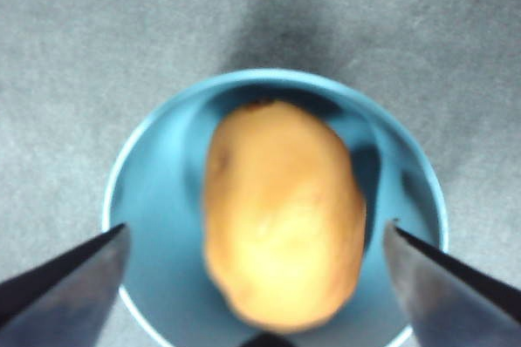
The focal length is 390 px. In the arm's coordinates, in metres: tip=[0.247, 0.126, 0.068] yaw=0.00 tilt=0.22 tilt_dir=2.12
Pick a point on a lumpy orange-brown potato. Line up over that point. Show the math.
Lumpy orange-brown potato: pixel (285, 206)
Spot straight below the gripper: (262, 232)
Offset right in the image ≈ 0.007 m
Offset up in the image ≈ 0.010 m
Image right, in the arm's axes = (cos(yaw), sin(yaw)) = (cos(0.00), sin(0.00)) = (1.000, 0.000)
Image up, in the arm's axes = (-sin(yaw), cos(yaw)) = (0.000, 1.000)
Move = offset right × image right + offset up × image up = 0.007 × (1.000, 0.000) + 0.010 × (0.000, 1.000) = (0.007, 0.010) m
Target = tip + move = (0.247, 0.126) + (0.007, 0.010) = (0.254, 0.136) m
Length of the move = √(0.007² + 0.010²) = 0.012 m
Lined up before moving (within 0.02 m)? 0.012 < 0.02, so yes
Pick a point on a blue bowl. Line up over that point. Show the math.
Blue bowl: pixel (154, 190)
Spot straight below the gripper: (262, 232)
Offset right in the image ≈ -0.048 m
Offset up in the image ≈ 0.006 m
Image right, in the arm's axes = (cos(yaw), sin(yaw)) = (cos(0.00), sin(0.00)) = (1.000, 0.000)
Image up, in the arm's axes = (-sin(yaw), cos(yaw)) = (0.000, 1.000)
Move = offset right × image right + offset up × image up = -0.048 × (1.000, 0.000) + 0.006 × (0.000, 1.000) = (-0.048, 0.006) m
Target = tip + move = (0.247, 0.126) + (-0.048, 0.006) = (0.199, 0.132) m
Length of the move = √((-0.048)² + 0.006²) = 0.048 m
Lined up before moving (within 0.02 m)? 0.048 ≥ 0.02, so no
